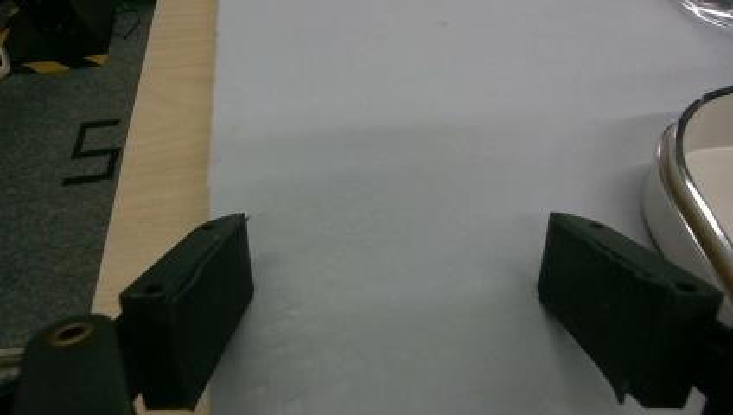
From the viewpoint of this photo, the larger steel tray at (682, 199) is 9 cm away.
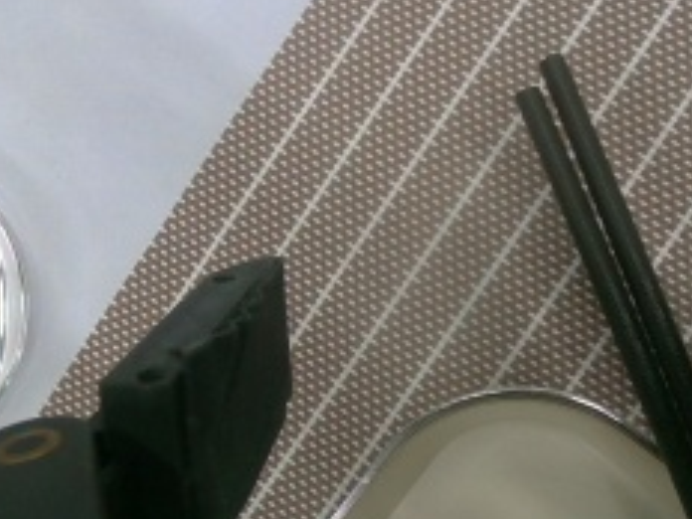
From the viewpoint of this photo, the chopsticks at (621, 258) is 12 cm away.
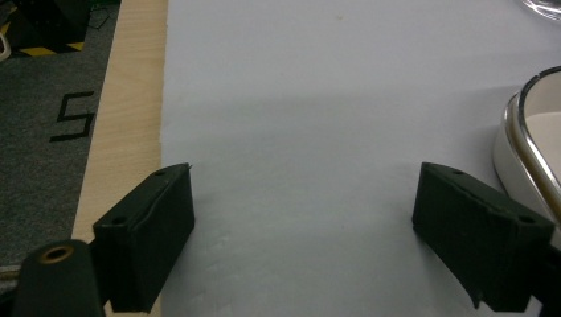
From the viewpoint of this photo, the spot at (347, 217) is 9 cm away.
